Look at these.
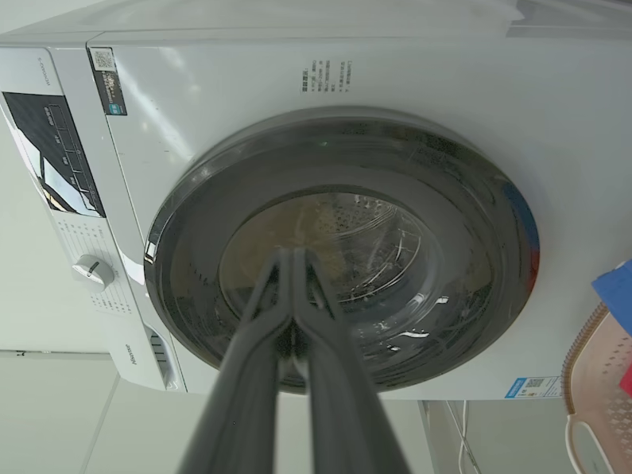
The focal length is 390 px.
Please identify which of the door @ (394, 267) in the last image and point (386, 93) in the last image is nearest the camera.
Point (386, 93) in the last image
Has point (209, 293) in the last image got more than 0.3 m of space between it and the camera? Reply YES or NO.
YES
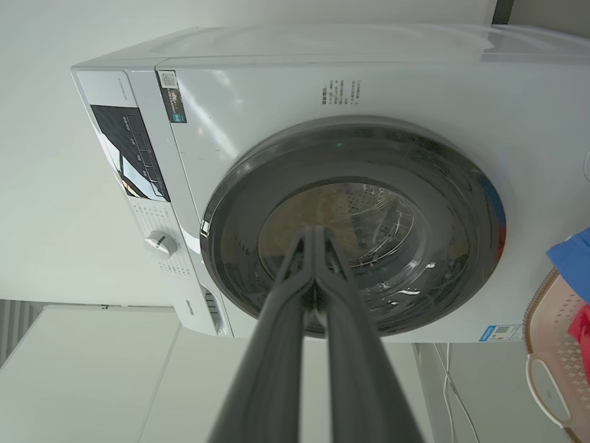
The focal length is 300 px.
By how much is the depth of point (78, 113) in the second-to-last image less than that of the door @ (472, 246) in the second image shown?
0.065 m
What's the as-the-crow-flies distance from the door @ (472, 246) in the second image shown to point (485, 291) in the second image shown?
About 0.189 m
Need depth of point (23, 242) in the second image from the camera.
About 1.427 m
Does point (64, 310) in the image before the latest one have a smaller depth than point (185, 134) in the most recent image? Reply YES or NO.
NO
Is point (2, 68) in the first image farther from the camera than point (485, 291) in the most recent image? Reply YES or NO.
NO
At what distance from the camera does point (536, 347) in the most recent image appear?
About 0.507 m
